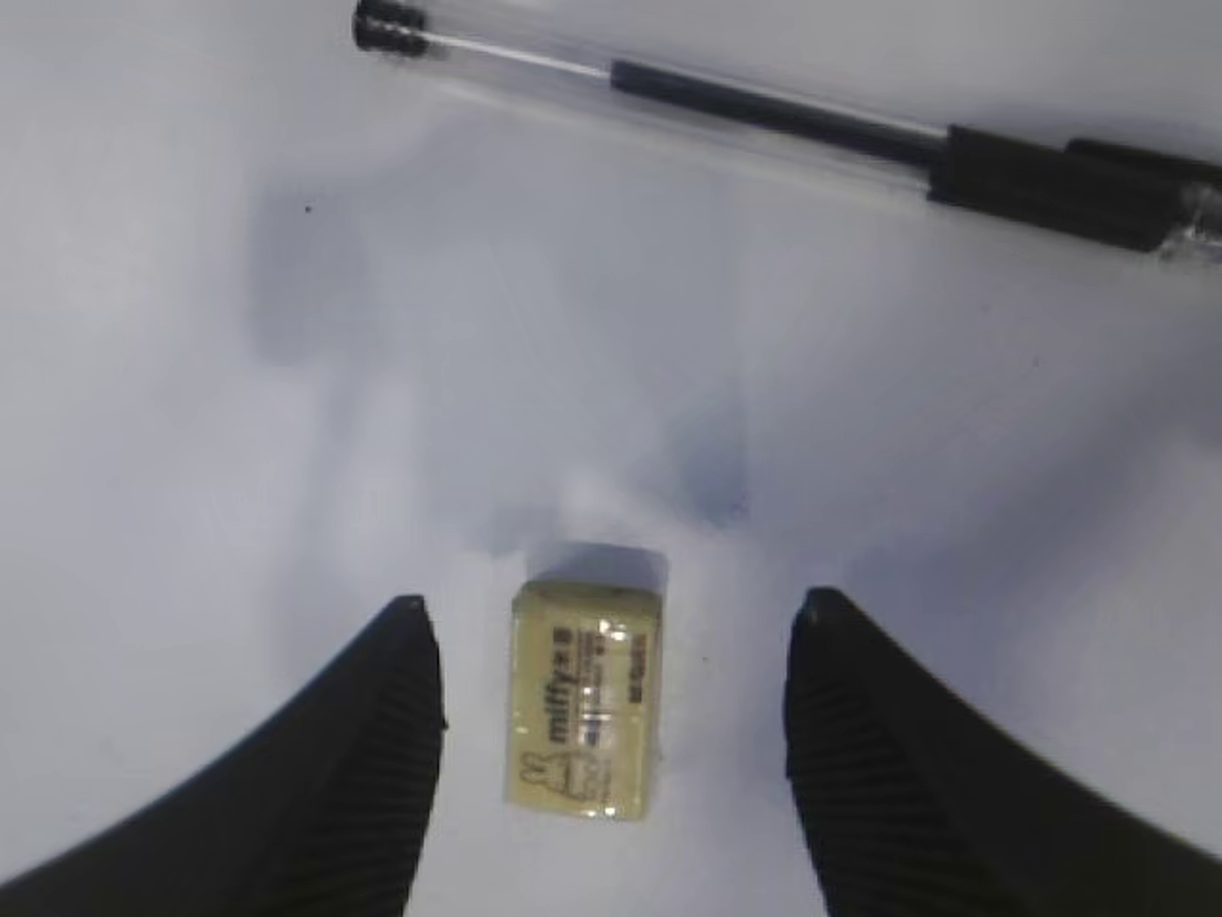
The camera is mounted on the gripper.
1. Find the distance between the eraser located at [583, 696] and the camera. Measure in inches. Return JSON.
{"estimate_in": 5.4}
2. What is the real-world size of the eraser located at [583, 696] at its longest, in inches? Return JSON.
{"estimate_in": 1.3}
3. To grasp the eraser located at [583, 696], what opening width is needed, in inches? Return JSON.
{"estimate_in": 0.8}
